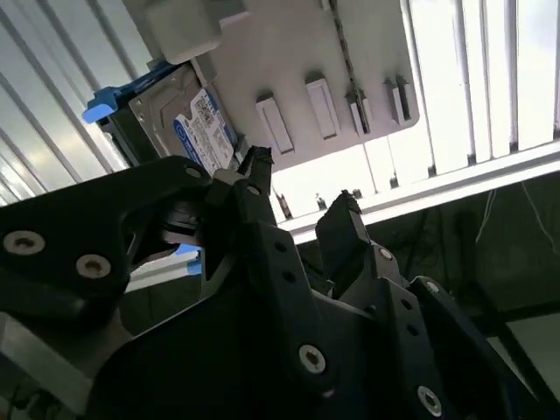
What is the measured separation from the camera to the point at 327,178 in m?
0.37

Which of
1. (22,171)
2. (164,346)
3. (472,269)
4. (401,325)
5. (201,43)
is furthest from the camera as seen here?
(472,269)

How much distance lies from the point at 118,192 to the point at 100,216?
0.01 meters

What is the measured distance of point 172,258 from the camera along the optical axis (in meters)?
0.43

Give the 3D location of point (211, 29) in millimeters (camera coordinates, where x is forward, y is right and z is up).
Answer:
(163, -32, 85)

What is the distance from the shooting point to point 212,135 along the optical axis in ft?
0.88

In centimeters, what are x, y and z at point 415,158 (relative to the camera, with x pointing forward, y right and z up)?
(35.1, 13.9, 5.0)

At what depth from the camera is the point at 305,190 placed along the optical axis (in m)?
0.37

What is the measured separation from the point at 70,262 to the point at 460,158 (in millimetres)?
367

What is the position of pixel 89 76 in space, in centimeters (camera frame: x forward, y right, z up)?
(31.4, -17.2, 12.1)

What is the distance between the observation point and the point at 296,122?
1.063ft

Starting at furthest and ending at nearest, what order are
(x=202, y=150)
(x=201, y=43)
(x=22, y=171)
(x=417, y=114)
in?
(x=22, y=171) → (x=417, y=114) → (x=202, y=150) → (x=201, y=43)

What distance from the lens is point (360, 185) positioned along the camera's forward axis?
369 millimetres

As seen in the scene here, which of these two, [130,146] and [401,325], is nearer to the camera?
[401,325]

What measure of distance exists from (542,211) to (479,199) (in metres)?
0.26

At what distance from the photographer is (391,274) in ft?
0.37

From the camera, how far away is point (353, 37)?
0.28m

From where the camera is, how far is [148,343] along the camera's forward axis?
0.200ft

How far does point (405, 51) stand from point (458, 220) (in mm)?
1233

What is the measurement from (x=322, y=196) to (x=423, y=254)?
122.0 cm

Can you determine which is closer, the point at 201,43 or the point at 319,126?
the point at 201,43

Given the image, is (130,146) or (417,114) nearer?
(130,146)

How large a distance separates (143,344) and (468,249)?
1598 millimetres
